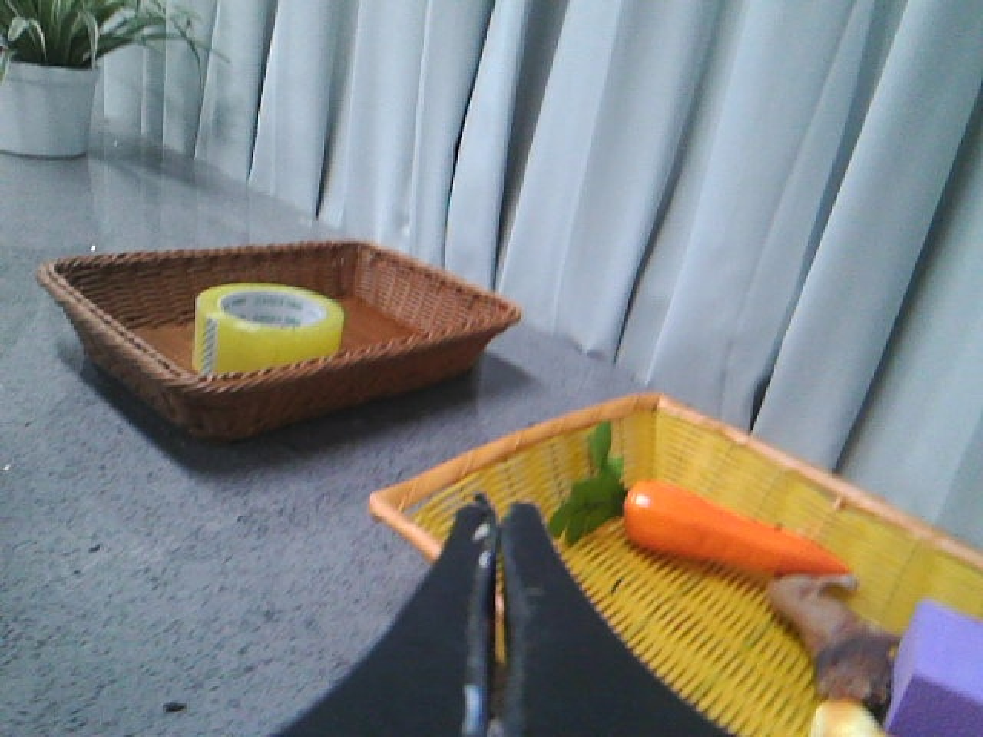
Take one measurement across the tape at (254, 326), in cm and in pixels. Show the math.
Physical size ≈ 10.4 cm
Opposite edges: (195, 327), (341, 327)
Size in pixels = 341 - 195 = 146 px
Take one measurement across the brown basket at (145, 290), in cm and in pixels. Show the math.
Physical size ≈ 32.3 cm
Opposite edges: (86, 351), (506, 327)
Size in pixels = sqrt((506 - 86)^2 + (351 - 327)^2) = 421 px
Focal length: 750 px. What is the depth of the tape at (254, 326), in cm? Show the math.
Depth = focal length * physical size / size in pixels = 750 * 10.4 / 146 = 53.4 cm
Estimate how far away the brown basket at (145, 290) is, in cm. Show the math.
Depth = focal length * physical size / size in pixels = 750 * 32.3 / 421 = 57.5 cm
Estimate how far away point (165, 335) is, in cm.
62.3
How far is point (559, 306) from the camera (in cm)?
83.0
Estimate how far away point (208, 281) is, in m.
0.672
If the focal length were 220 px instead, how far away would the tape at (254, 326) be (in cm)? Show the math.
Depth = focal length * physical size / size in pixels = 220 * 10.4 / 146 = 15.7 cm
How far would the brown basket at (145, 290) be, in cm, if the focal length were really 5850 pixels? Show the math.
Depth = focal length * physical size / size in pixels = 5850 * 32.3 / 421 = 448.8 cm
